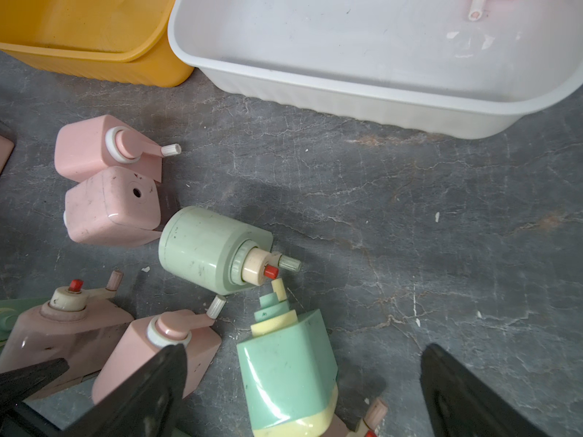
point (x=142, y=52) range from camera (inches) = 10.3
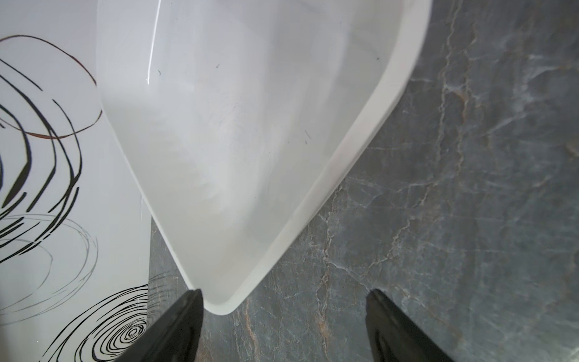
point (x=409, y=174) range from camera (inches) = 5.4
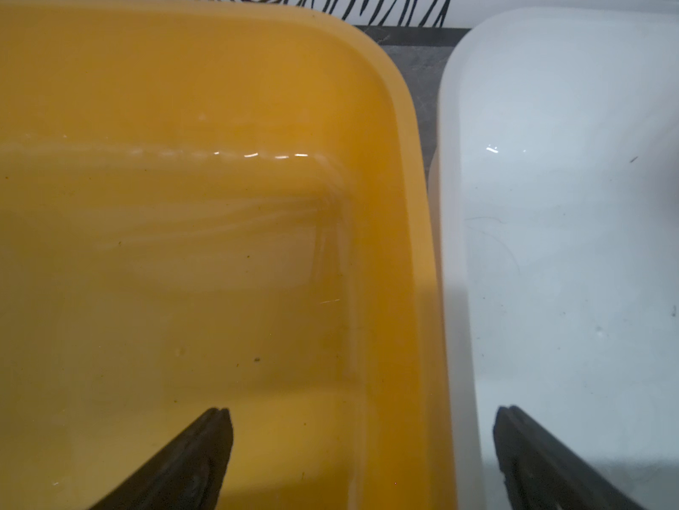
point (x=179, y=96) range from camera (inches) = 5.6
